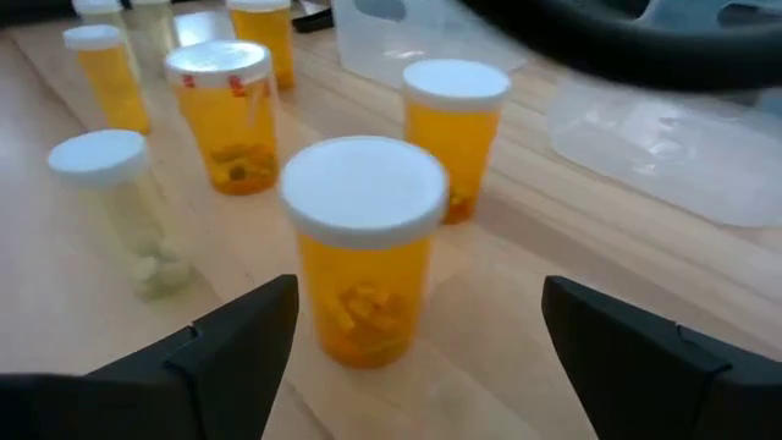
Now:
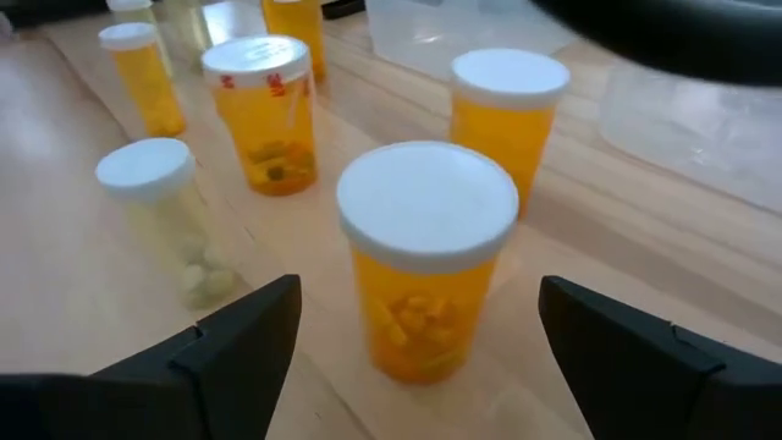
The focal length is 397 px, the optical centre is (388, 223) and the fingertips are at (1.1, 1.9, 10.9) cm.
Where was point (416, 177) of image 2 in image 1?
[357, 166]
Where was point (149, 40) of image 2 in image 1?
[116, 43]
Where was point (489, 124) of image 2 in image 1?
[436, 126]
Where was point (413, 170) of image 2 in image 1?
[355, 160]
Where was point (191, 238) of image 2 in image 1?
[145, 231]
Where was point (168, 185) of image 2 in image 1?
[121, 171]
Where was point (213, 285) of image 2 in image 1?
[167, 276]
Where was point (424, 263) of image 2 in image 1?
[360, 239]
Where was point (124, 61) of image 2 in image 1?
[88, 61]
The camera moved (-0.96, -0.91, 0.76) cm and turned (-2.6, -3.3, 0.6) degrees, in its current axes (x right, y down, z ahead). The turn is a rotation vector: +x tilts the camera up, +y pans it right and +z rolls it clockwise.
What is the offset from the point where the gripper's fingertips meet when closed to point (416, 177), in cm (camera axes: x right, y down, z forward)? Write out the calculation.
Same point in image 1: (357, 166)
Lens distortion: small
Without the rotation = (357, 166) rotated by (2.6, 3.3, -0.6) degrees = (379, 148)
Parallax in x = 379 - 416 = -37 px
Pixels from centre = 379 - 388 = -9 px
Depth = (focal length × move right - pixels from centre × move ahead) / parallax = (397 × (-0.96) - (-9) × 0.76) / (-37) = (-381.12 - (-6.84)) / (-37) = -374.28 / (-37) = 10.1 cm
Right of the camera = (x - centre x) × depth / focal length = (416 - 388) × 10.1 / 397 = 0.7 cm
Down from the camera = (y - centre y) × depth / focal length = (177 - 223) × 10.1 / 397 = -1.2 cm
From the fingertips = (right, down, depth) - fingertips = (0.7, -1.2, 10.1) - (1.1, 1.9, 10.9) = (-0.4, -3.1, -0.8) cm
Between the fingers? no
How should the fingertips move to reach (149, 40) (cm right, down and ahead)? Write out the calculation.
Same point in image 1: (116, 43)
Lens distortion: small
Without the rotation = (116, 43) rotated by (2.6, 3.3, -0.6) degrees = (141, 31)
Parallax in y = 31 - 40 = -9 px, too small to triangulate
Depth by eye ≈ 21.7 cm
Right of the camera ≈ -13.2 cm
Down from the camera ≈ -10.1 cm
From the fingertips = (right, down, depth) - fingertips = (-13.2, -10.1, 21.7) - (1.1, 1.9, 10.9) = (-14.3, -12.0, 10.8) cm
Between the fingers? no
